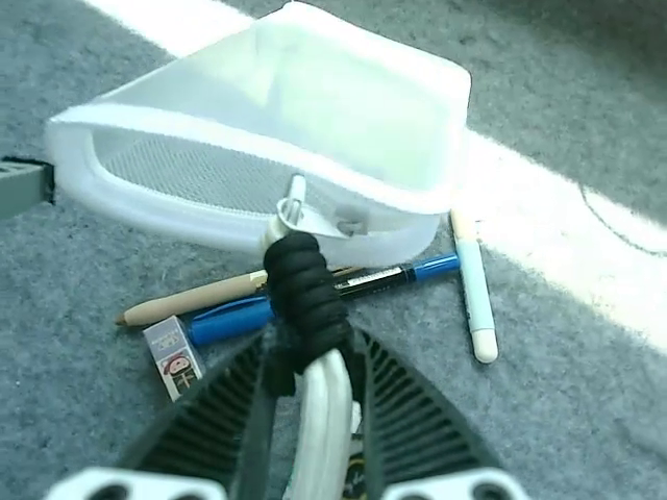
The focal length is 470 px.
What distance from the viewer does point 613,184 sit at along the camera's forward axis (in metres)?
0.281

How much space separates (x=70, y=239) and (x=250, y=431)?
207mm

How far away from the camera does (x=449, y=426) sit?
0.291 ft

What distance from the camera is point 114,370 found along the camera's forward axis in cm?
22.4

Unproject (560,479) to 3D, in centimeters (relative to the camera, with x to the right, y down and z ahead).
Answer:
(9.8, 10.5, 21.6)

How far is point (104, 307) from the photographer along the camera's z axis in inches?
9.30

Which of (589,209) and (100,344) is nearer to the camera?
(100,344)

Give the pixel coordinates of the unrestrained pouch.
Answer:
[314, 114]

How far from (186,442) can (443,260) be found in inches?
7.24

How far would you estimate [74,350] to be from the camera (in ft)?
0.744

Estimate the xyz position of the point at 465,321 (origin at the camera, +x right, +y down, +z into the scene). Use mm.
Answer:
(62, 37, 243)

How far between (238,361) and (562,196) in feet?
0.768

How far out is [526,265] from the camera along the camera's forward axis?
25.8 centimetres

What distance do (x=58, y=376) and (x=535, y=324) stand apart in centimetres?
23.5

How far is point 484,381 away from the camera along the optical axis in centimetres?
23.1

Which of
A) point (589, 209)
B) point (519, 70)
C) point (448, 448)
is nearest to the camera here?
point (448, 448)

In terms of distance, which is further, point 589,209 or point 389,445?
point 589,209

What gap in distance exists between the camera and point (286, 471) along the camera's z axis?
0.692 feet

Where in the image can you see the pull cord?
(302, 281)
